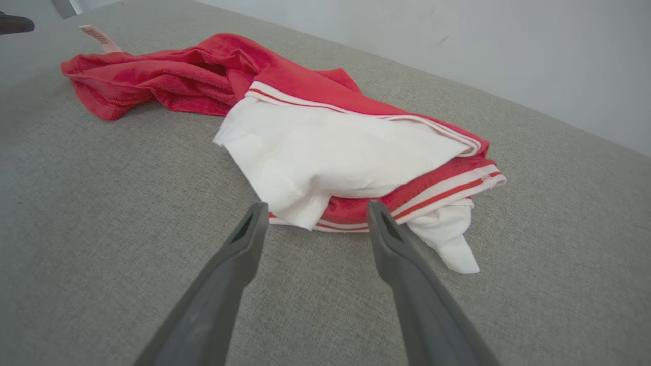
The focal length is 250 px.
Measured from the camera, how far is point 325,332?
13.5 cm

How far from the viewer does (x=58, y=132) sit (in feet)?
0.672

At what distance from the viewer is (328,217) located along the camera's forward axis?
0.445 ft

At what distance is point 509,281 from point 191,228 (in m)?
0.206

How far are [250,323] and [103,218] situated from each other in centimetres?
12.5

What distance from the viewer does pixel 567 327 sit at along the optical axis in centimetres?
14.2

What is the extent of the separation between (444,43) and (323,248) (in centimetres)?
41.7

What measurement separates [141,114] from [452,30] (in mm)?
441

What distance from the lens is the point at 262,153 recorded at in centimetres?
12.5

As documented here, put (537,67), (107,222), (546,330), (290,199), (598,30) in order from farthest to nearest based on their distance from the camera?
(537,67) → (598,30) → (107,222) → (546,330) → (290,199)

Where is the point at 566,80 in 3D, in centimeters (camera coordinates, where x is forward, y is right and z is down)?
(36.5, 36.8, -15.5)

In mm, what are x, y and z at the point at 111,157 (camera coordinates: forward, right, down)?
(190, -167, -19)

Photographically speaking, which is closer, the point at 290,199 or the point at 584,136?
the point at 290,199

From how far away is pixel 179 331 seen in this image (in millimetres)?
56

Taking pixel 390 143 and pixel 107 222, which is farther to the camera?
pixel 107 222

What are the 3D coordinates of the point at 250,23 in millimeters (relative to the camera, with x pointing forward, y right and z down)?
(362, -110, -232)

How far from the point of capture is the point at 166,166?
0.186m

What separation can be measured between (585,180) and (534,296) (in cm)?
14.6

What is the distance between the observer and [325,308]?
0.141 m

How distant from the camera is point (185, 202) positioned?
0.172 m

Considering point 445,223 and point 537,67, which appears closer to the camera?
point 445,223

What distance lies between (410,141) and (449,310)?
0.097m

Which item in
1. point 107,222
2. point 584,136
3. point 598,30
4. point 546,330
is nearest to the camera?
point 546,330
